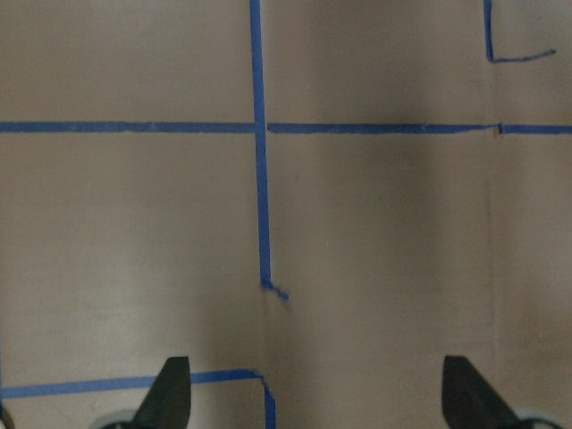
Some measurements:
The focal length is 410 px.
closer one? the spot at pixel (x=16, y=36) / the spot at pixel (x=474, y=46) The spot at pixel (x=16, y=36)
closer one? the spot at pixel (x=506, y=284) / the spot at pixel (x=100, y=215) The spot at pixel (x=100, y=215)
Need depth of the spot at pixel (x=457, y=281) from the camera. Roughly is fine. Approximately 0.43 m
